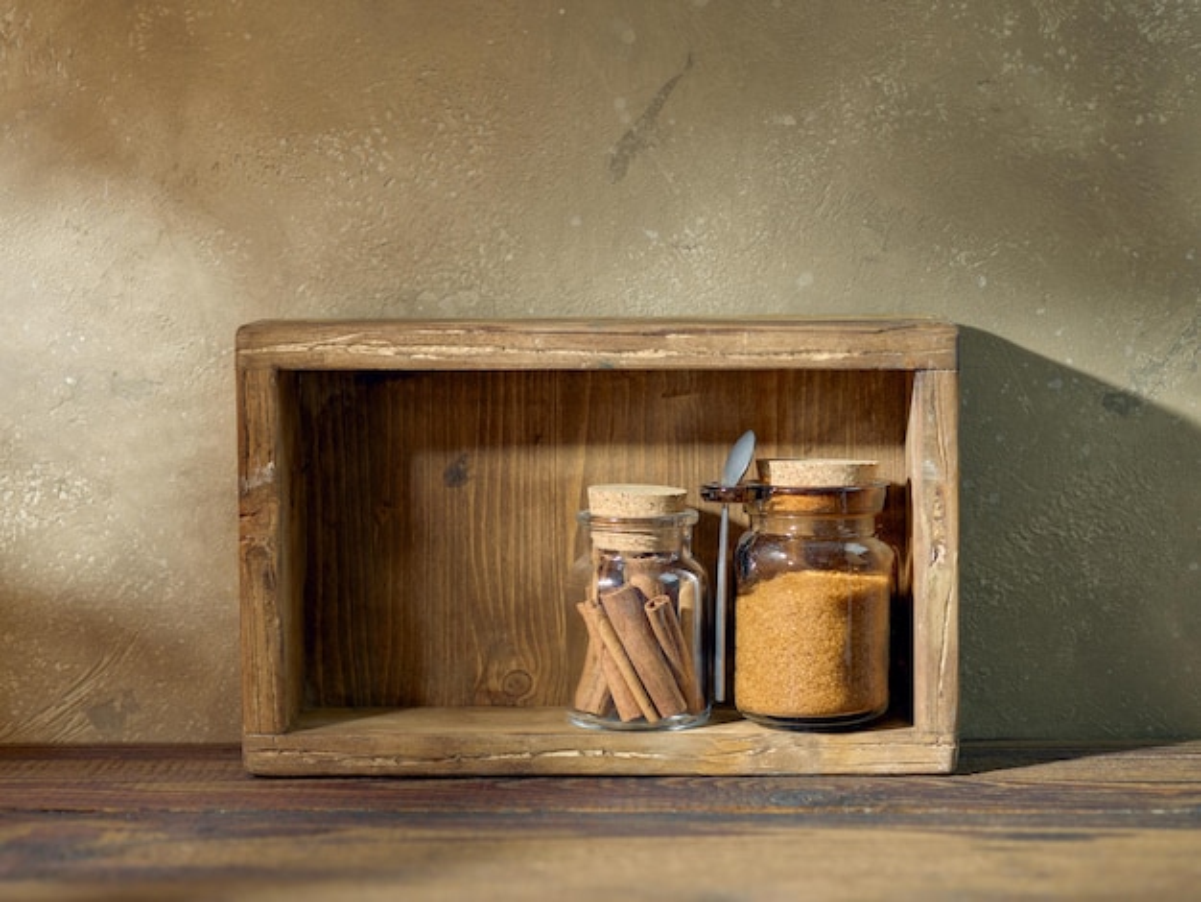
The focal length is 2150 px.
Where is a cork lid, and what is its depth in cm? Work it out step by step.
Position in the image: (816, 471)
Endpoints: (758, 469), (875, 473)
Span in the image = √((875 - 758)² + (473 - 469)²) = 117 px
True span ≈ 4.8 cm
Distance = focal length × true span / span in the image = 2150 × 4.8 / 117 = 88.2 cm
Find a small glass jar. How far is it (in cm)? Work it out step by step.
Position in the image: (814, 597)
Endpoints: (808, 728), (818, 461)
Span in the image = √((818 - 808)² + (728 - 461)²) = 267 px
True span ≈ 10.9 cm
Distance = focal length × true span / span in the image = 2150 × 10.9 / 267 = 87.8 cm
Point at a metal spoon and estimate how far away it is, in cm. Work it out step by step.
Position in the image: (728, 478)
Endpoints: (714, 697), (743, 432)
Span in the image = √((743 - 714)² + (697 - 432)²) = 267 px
True span ≈ 11.0 cm
Distance = focal length × true span / span in the image = 2150 × 11.0 / 267 = 88.6 cm
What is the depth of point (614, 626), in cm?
88.0
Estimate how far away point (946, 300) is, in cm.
93.0
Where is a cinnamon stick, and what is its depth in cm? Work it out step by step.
Position in the image: (643, 647)
Endpoints: (614, 590), (674, 714)
Span in the image = √((674 - 614)² + (714 - 590)²) = 138 px
True span ≈ 5.6 cm
Distance = focal length × true span / span in the image = 2150 × 5.6 / 138 = 87.2 cm
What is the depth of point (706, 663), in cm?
90.0
